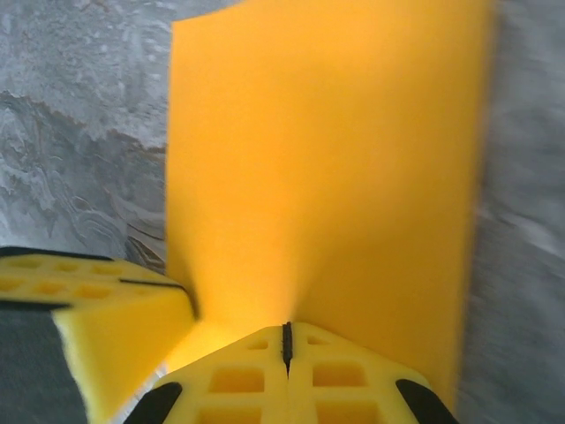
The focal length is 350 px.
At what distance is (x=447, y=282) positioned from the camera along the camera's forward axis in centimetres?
7.2

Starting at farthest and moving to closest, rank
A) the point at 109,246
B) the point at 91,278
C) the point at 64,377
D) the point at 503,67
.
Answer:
the point at 109,246 > the point at 91,278 > the point at 64,377 > the point at 503,67

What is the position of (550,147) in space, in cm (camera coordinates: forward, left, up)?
(6.0, -4.7, 1.1)

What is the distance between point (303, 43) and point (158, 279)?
8.8cm

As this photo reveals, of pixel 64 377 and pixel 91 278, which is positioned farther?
pixel 91 278

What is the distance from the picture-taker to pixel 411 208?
7.4cm

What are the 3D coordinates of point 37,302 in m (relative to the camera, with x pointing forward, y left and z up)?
(0.088, 0.064, -0.023)

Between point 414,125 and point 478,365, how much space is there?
0.05m

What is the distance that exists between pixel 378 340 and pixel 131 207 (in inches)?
4.08

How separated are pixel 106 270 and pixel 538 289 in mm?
124

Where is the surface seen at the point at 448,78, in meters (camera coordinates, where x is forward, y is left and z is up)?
(0.068, -0.033, 0.027)

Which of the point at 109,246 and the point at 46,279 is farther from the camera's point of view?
the point at 109,246

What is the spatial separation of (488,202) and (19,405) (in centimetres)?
11.8

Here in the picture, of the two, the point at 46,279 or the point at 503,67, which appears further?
the point at 46,279

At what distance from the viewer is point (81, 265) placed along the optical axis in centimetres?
11.9

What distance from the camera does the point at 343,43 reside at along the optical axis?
79 mm

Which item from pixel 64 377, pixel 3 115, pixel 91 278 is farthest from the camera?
pixel 3 115

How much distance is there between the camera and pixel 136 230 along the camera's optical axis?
13.5 cm

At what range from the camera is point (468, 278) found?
0.229 ft

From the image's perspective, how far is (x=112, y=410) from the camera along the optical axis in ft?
0.31

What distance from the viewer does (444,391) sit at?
7.5 centimetres

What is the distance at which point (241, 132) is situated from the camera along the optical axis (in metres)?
0.10

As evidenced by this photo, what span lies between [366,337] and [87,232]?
13.5 cm
